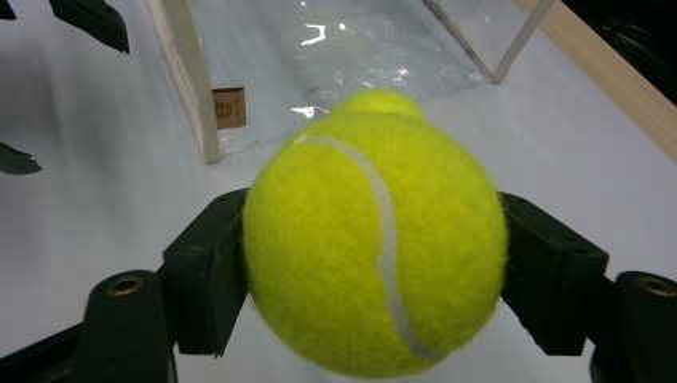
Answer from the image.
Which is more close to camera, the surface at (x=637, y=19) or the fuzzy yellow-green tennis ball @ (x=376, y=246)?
the fuzzy yellow-green tennis ball @ (x=376, y=246)

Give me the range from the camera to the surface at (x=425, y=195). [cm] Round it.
7 centimeters

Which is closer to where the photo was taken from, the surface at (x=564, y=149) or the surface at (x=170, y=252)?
the surface at (x=170, y=252)

